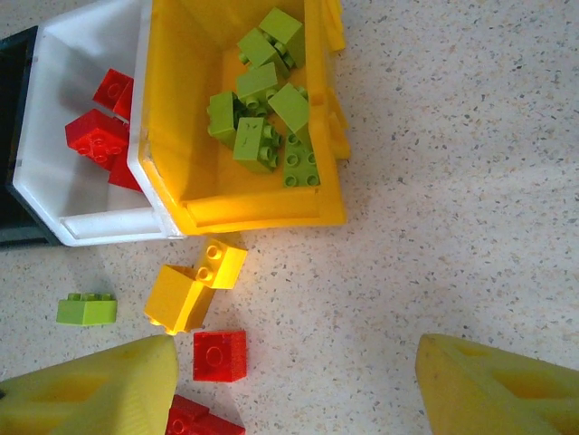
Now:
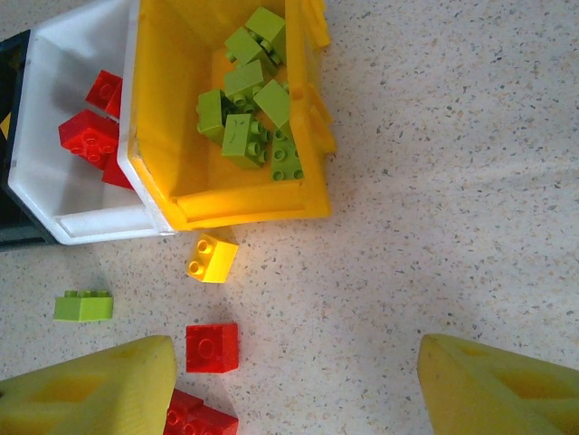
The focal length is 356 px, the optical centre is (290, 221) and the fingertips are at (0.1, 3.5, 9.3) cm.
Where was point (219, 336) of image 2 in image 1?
[228, 344]
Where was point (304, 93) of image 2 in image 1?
[324, 99]
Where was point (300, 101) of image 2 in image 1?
[320, 107]
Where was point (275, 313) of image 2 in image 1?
[285, 321]
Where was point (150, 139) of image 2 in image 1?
[162, 141]
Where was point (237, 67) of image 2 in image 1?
[250, 69]
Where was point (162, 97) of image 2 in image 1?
[174, 98]
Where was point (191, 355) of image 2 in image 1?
[198, 363]
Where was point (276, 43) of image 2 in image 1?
[290, 45]
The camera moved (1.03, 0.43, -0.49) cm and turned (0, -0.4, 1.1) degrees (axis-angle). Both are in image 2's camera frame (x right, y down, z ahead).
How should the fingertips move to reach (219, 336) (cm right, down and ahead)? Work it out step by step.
Same point in image 1: (228, 344)
Lens distortion: small
Without the rotation = (228, 344) rotated by (0, 0.4, -1.1) degrees = (233, 345)
Disparity in x = 233 - 219 = 14 px
Pixels from centre = 233 - 290 = -57 px
Depth = (focal length * move right - pixels from centre * move ahead) / disparity = (356 * 1.03 - (-57) * (-0.49)) / 14 = (366.68 - 27.93) / 14 = 338.75 / 14 = 24.2 cm
Right of the camera = (x - centre x) * depth / focal length = (219 - 290) * 24.2 / 356 = -4.8 cm
Down from the camera = (y - centre y) * depth / focal length = (336 - 221) * 24.2 / 356 = 7.8 cm
Offset = (right, down, depth) - fingertips = (-4.8, 7.8, 24.2) - (0.1, 3.5, 9.3) = (-4.9, 4.3, 14.9) cm
Would closing now pinch that exact spot? no
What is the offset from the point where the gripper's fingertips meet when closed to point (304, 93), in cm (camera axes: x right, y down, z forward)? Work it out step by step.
Same point in image 1: (324, 99)
Lens distortion: small
Without the rotation = (324, 99) rotated by (0, 0.4, -1.1) degrees = (324, 98)
Disparity in x = 324 - 304 = 20 px
Pixels from centre = 324 - 290 = 34 px
Depth = (focal length * move right - pixels from centre * move ahead) / disparity = (356 * 1.03 - 34 * (-0.49)) / 20 = (366.68 - (-16.66)) / 20 = 383.34 / 20 = 19.2 cm
Right of the camera = (x - centre x) * depth / focal length = (304 - 290) * 19.2 / 356 = 0.8 cm
Down from the camera = (y - centre y) * depth / focal length = (93 - 221) * 19.2 / 356 = -6.9 cm
Offset = (right, down, depth) - fingertips = (0.8, -6.9, 19.2) - (0.1, 3.5, 9.3) = (0.7, -10.4, 9.9) cm
Would closing now pinch that exact spot? no
